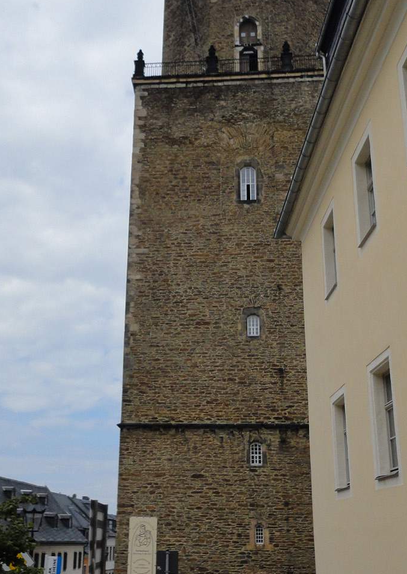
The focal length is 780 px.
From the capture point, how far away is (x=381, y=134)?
8500 mm

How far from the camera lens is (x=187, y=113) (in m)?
28.1

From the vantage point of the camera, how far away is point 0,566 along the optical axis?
9224mm

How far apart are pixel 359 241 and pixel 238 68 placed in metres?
21.4

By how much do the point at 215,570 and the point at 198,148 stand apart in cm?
1402

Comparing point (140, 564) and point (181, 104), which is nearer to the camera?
point (140, 564)

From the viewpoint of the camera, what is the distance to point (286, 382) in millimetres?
24718

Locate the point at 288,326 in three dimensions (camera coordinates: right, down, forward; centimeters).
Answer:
(276, 129, 2537)

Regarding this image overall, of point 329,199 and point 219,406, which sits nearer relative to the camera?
point 329,199

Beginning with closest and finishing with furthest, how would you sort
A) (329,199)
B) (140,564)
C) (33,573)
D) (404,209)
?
(404,209), (33,573), (329,199), (140,564)

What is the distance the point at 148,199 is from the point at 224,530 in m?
11.2

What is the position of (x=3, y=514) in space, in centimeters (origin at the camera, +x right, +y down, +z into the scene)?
(-237, 270, 922)

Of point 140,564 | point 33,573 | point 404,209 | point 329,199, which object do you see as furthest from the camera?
point 140,564

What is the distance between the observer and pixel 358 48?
8743 mm

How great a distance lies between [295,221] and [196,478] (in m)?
12.2

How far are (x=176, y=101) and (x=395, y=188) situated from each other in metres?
21.3

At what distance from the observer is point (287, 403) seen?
24491 millimetres

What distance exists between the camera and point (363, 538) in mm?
9174

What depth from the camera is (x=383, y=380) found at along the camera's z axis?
29.0 ft

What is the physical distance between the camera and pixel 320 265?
12.2 metres

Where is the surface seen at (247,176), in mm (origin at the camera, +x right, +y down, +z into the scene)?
(1556, -3868, 27325)

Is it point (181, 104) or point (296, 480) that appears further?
point (181, 104)

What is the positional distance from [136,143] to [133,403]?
940 centimetres
